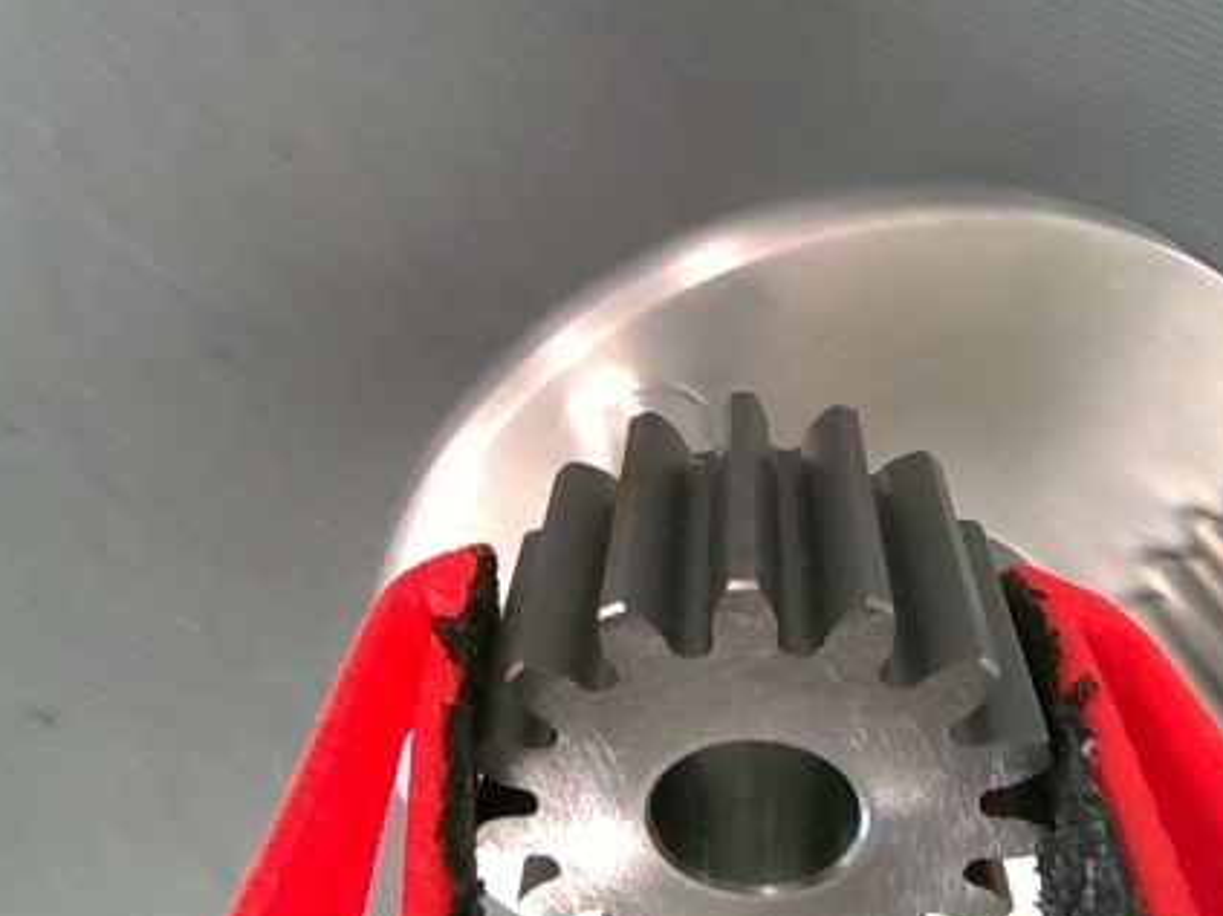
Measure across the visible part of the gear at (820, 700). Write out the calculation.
Real size ≈ 3.8 cm
Edges: (490, 691), (1037, 706)
Size in the image = √((1037 - 490)² + (706 - 691)²) = 547 px
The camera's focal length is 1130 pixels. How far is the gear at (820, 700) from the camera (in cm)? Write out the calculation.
Distance from the camera = focal length × real size / size in the image = 1130 × 3.8 / 547 = 7.9 cm
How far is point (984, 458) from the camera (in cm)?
14.5
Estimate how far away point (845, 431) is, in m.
0.09
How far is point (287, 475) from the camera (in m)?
0.14
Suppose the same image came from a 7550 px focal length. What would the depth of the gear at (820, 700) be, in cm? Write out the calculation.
Distance from the camera = focal length × real size / size in the image = 7550 × 3.8 / 547 = 52.4 cm
